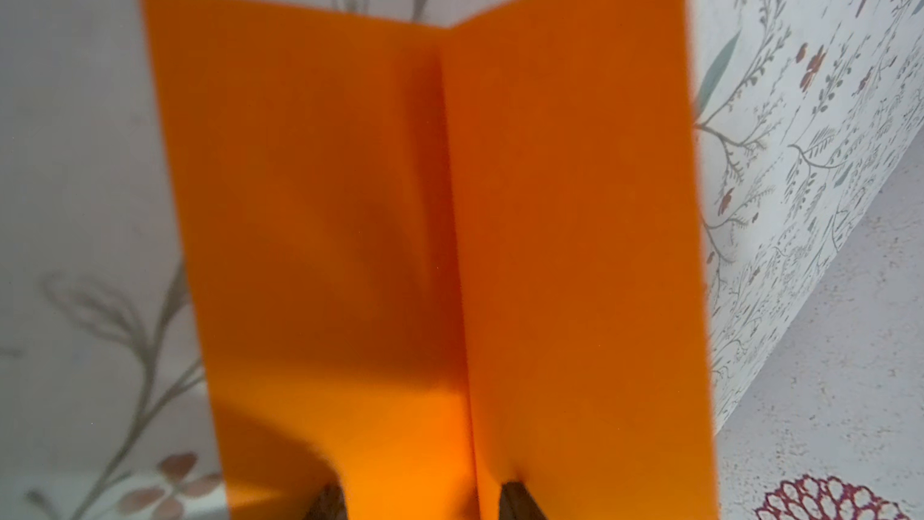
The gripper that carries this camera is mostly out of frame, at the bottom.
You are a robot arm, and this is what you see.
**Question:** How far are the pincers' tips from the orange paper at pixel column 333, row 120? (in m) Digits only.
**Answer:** 0.081

